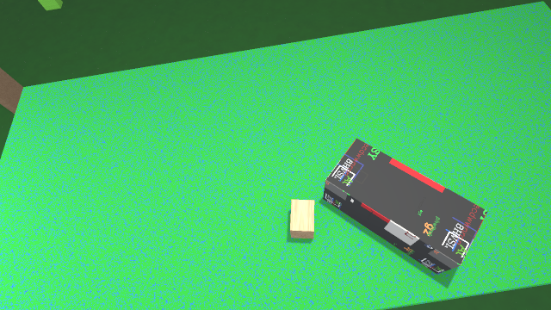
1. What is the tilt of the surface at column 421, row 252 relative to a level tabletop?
approximately 90 deg
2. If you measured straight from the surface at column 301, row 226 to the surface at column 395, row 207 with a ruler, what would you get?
approximately 14.5 cm
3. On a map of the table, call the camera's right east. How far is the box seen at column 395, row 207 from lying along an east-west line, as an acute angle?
approximately 38 deg
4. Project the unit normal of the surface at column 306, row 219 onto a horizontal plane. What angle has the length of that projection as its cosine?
approximately 90 deg
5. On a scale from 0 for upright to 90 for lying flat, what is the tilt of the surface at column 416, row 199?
approximately 90 deg
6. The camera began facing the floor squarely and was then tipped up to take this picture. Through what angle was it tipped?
approximately 28 deg
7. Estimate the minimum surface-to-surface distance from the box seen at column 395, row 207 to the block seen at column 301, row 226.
approximately 2.6 cm
